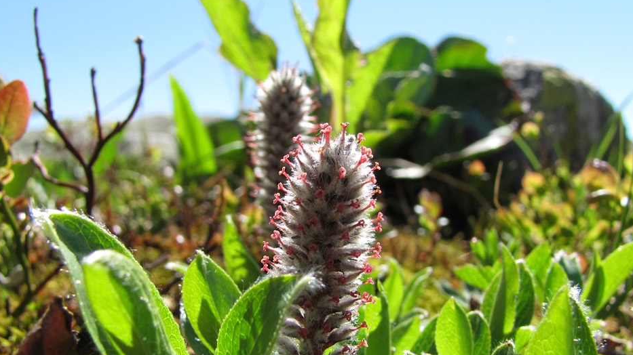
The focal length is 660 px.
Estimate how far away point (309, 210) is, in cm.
10.3
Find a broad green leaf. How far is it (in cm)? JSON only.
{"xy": [87, 242], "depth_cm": 10.8}
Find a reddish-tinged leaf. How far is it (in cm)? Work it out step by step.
Pixel: (8, 112)
Endpoints: (1, 134), (21, 80)
Size in pixels = √((21 − 1)² + (134 − 80)²) = 58 px
Physical size ≈ 1.3 cm
Depth = focal length × physical size ÷ size in pixels = 660 × 1.3 ÷ 58 = 14.8 cm
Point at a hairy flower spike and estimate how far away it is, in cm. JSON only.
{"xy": [327, 256], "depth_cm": 10.3}
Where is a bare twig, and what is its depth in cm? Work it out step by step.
Pixel: (98, 123)
Endpoints: (36, 9), (84, 211)
Size in pixels = √((84 − 36)² + (211 − 9)²) = 208 px
Physical size ≈ 5.0 cm
Depth = focal length × physical size ÷ size in pixels = 660 × 5.0 ÷ 208 = 15.9 cm
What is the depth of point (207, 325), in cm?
12.3
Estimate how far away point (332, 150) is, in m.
0.103
